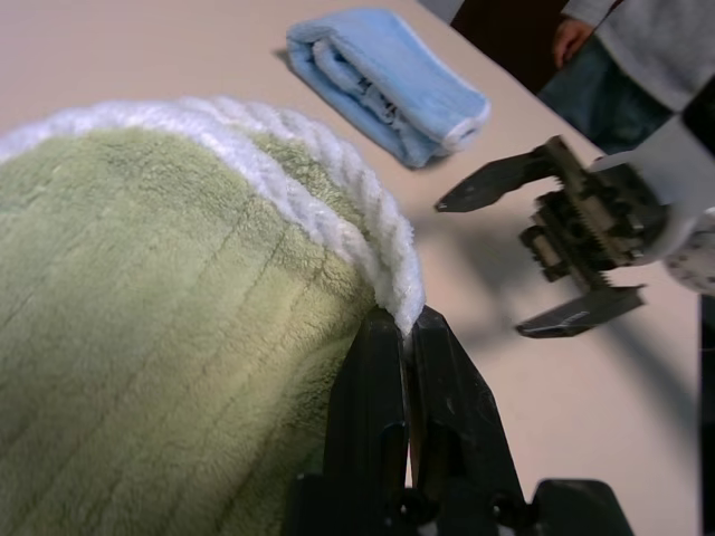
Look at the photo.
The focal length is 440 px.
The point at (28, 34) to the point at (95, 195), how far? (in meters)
Estimated: 0.16 m.

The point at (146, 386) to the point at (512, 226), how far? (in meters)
Estimated: 0.31 m.

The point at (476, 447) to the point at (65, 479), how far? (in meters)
Estimated: 0.12 m.

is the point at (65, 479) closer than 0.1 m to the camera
no

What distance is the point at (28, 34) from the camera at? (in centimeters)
25 cm from the camera.

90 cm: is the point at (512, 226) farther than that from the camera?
no

